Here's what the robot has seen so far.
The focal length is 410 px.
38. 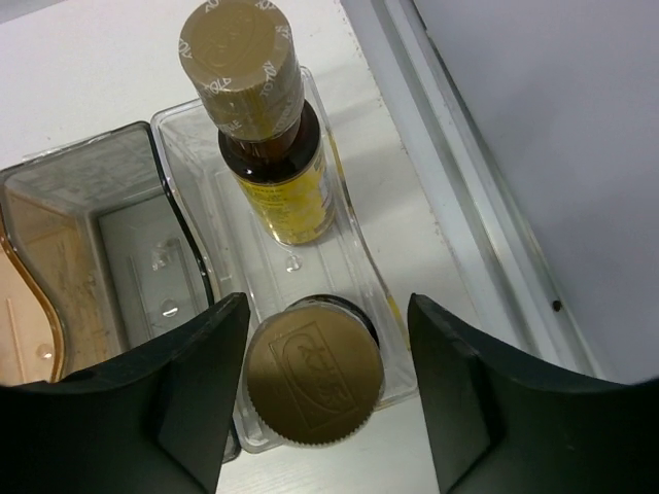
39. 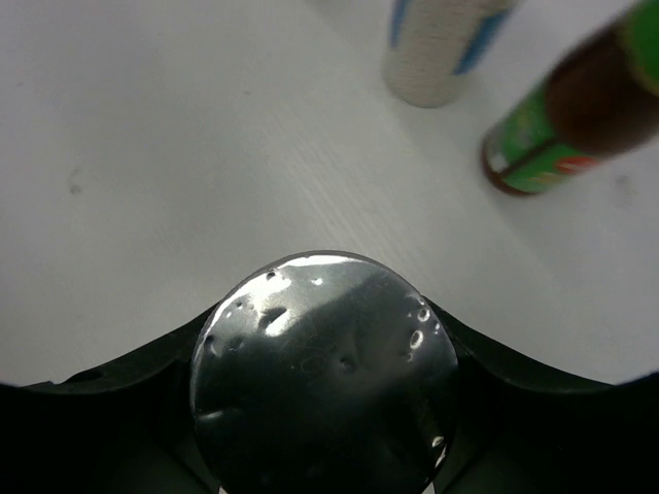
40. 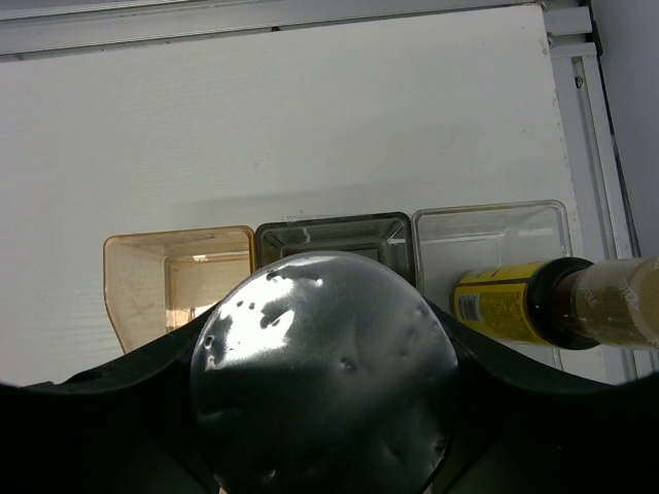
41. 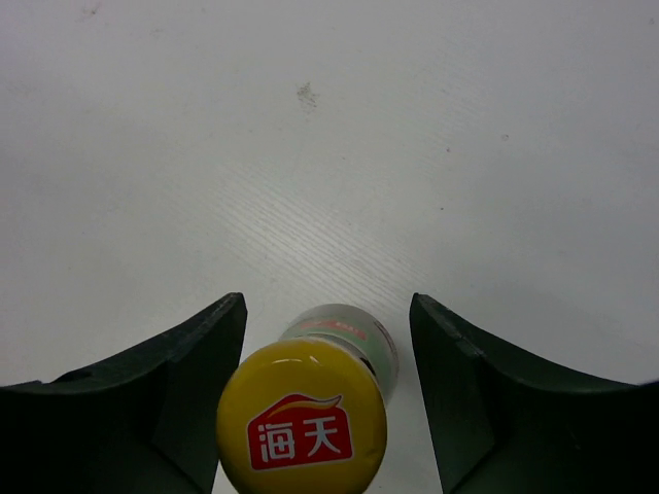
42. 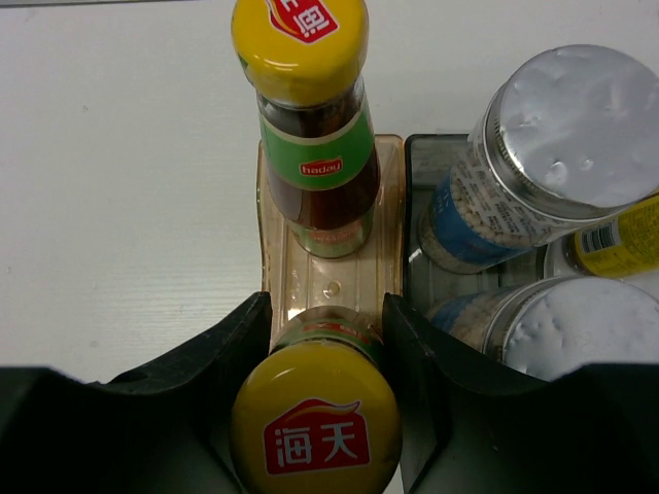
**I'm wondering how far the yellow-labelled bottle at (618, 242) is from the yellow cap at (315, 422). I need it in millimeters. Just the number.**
212

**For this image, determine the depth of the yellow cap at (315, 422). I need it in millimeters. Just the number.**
73

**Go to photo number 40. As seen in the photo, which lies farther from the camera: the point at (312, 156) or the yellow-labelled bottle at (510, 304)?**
point at (312, 156)

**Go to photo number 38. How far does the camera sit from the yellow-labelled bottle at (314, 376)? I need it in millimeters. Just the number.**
81

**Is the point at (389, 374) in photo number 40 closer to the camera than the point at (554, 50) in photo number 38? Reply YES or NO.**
YES

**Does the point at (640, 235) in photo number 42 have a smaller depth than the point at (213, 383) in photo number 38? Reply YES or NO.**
NO

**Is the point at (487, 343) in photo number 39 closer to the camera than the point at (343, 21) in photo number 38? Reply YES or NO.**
YES

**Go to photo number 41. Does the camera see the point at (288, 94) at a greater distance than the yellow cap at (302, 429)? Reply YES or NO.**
YES

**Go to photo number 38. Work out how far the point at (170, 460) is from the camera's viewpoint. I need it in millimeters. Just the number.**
82

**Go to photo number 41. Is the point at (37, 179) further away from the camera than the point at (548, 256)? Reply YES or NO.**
YES

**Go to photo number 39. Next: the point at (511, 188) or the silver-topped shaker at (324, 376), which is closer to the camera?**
silver-topped shaker at (324, 376)

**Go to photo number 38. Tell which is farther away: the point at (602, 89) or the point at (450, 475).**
point at (602, 89)

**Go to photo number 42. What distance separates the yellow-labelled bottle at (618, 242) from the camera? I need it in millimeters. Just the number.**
213

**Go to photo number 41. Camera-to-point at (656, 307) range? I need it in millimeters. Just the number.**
245

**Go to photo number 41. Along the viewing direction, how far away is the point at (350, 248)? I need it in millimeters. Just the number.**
267

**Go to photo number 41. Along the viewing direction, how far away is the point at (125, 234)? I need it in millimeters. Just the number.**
283

